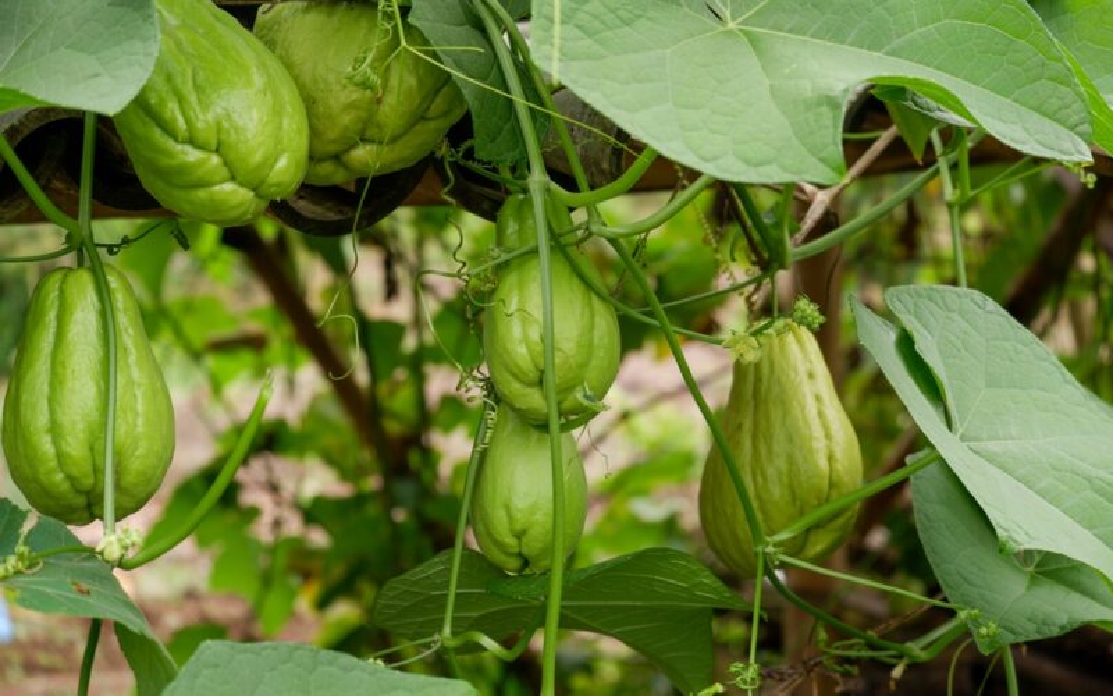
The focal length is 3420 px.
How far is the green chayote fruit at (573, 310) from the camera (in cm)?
180.4
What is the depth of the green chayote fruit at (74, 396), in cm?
176.9
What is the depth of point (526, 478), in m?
1.849
